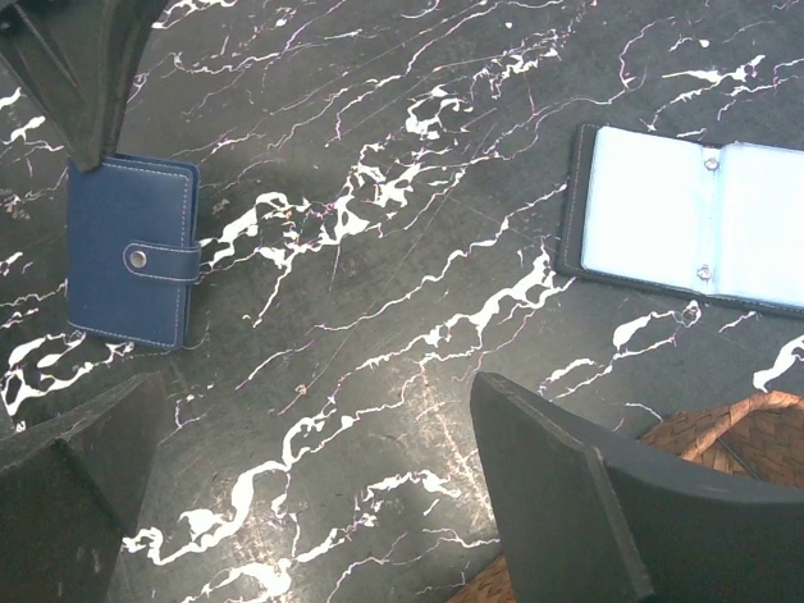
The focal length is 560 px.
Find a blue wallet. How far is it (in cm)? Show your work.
Location: (132, 211)
Endpoints: (133, 156), (133, 341)
Apparent size = 341 - 156 = 185 px
Physical size ≈ 10.4 cm
Distance from the camera = focal length × physical size / apparent size = 560 × 10.4 / 185 = 31.5 cm
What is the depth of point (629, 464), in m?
0.081
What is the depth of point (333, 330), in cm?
33.0
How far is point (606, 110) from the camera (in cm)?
35.5
